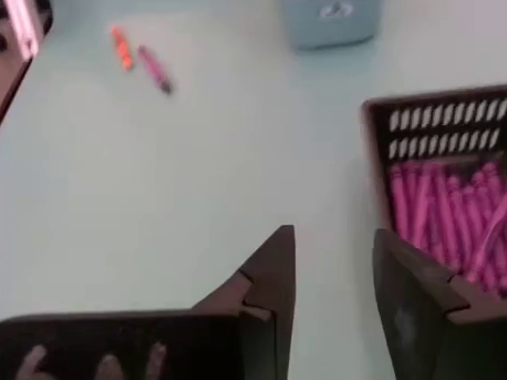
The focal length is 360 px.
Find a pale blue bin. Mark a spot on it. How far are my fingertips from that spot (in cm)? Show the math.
Where the fingertips would meet: pixel (337, 244), depth ~ 10.9 cm
Pale blue bin: pixel (328, 19), depth ~ 32.0 cm
Ahead = object depth - fingertip depth = 32.0 - 10.9 = 21.1 cm
Right of the fingertips ~ 1.3 cm
Down from the fingertips ~ -16.5 cm
Distance = sqrt(ahead**2 + right**2 + down**2) = sqrt(21.1**2 + 1.3**2 + (-16.5)**2) = 26.8 cm
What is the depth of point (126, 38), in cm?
41.2
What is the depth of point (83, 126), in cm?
33.6
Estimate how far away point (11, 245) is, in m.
0.270
